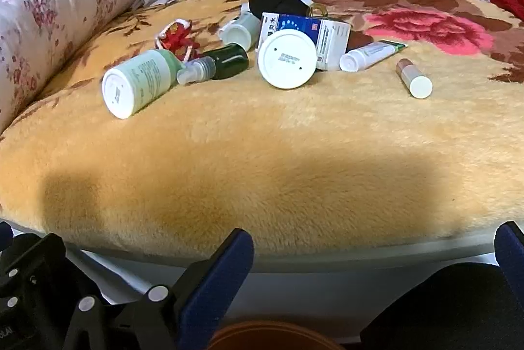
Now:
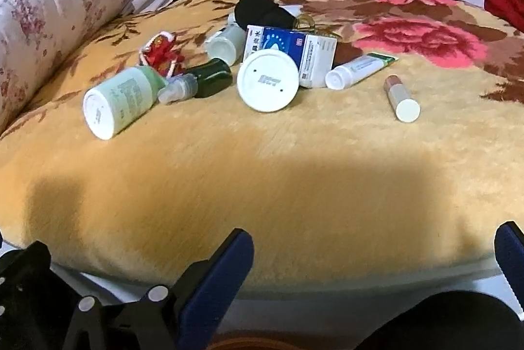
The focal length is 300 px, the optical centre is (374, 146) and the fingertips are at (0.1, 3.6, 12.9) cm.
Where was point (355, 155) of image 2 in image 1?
[372, 126]
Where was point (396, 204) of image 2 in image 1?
[411, 171]
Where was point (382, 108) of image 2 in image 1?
[395, 87]
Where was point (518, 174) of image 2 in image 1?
out of view
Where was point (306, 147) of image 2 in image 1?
[326, 120]
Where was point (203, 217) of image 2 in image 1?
[224, 186]
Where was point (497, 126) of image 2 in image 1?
[505, 103]
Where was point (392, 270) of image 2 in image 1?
[407, 236]
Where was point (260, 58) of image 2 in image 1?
[280, 37]
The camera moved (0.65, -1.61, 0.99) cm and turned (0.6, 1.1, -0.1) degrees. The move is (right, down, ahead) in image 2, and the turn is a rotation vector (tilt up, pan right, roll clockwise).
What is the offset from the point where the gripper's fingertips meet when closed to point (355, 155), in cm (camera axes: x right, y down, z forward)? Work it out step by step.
In image 1: (372, 126)
Lens distortion: small
Without the rotation = (372, 126) rotated by (-0.6, -1.1, 0.1) degrees = (366, 129)
Parallax in y = 129 - 155 = -26 px
Pixels from centre = 129 - 146 = -17 px
Depth = (focal length × move down - pixels from centre × move ahead) / parallax = (300 × (-1.61) - (-17) × 0.99) / (-26) = (-483 - (-16.83)) / (-26) = -466.17 / (-26) = 17.9 cm
Right of the camera = (x - centre x) × depth / focal length = (355 - 374) × 17.9 / 300 = -1.1 cm
Down from the camera = (y - centre y) × depth / focal length = (155 - 146) × 17.9 / 300 = 0.5 cm
Offset = (right, down, depth) - fingertips = (-1.1, 0.5, 17.9) - (0.1, 3.6, 12.9) = (-1.2, -3.1, 5.0) cm
If I closed now, would that point be between the fingertips? no
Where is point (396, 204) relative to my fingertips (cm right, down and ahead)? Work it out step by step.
In image 1: (411, 171)
Lens distortion: small
Without the rotation = (411, 171) rotated by (-0.6, -1.1, 0.1) degrees = (405, 174)
Parallax in y = 174 - 204 = -30 px
Pixels from centre = 174 - 146 = 28 px
Depth = (focal length × move down - pixels from centre × move ahead) / parallax = (300 × (-1.61) - 28 × 0.99) / (-30) = (-483 - 27.72) / (-30) = -510.72 / (-30) = 17.0 cm
Right of the camera = (x - centre x) × depth / focal length = (396 - 374) × 17.0 / 300 = 1.2 cm
Down from the camera = (y - centre y) × depth / focal length = (204 - 146) × 17.0 / 300 = 3.3 cm
Offset = (right, down, depth) - fingertips = (1.2, 3.3, 17.0) - (0.1, 3.6, 12.9) = (1.1, -0.3, 4.1) cm
If I closed now, would that point be between the fingertips? no
